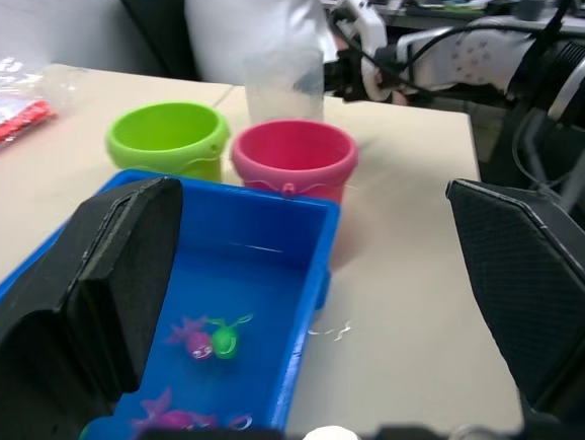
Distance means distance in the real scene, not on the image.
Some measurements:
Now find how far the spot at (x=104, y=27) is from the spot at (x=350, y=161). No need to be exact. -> 742 mm
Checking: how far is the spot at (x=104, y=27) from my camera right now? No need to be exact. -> 794 mm
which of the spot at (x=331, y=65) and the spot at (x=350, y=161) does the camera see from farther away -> The spot at (x=331, y=65)
